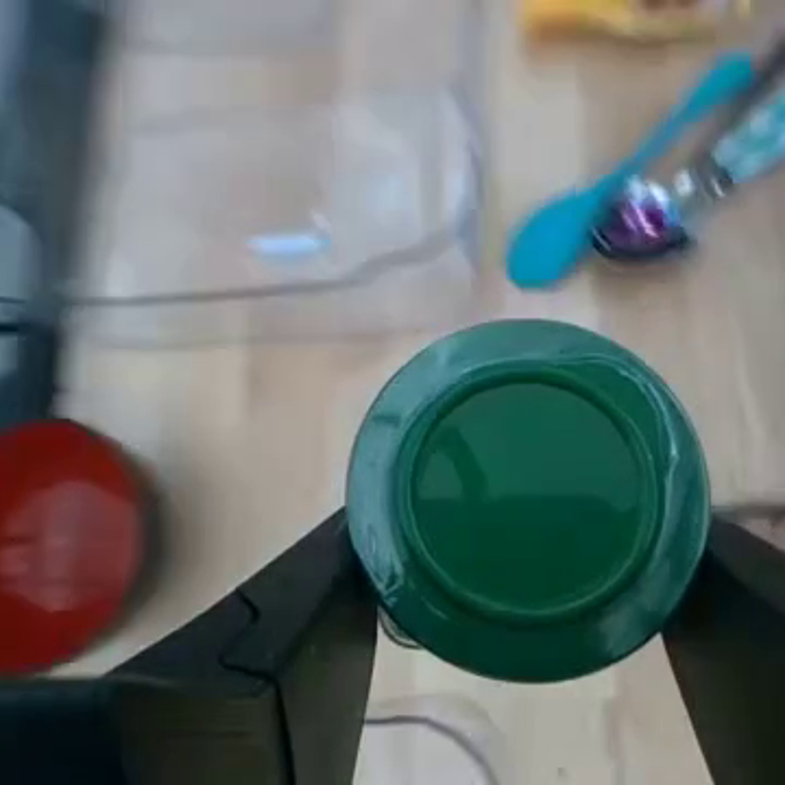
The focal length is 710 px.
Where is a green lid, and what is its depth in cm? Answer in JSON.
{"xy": [393, 611], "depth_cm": 8.3}
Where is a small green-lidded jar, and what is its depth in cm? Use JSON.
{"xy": [530, 489], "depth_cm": 8.3}
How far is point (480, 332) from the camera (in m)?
0.090
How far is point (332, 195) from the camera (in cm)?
40.0
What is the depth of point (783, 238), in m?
0.351
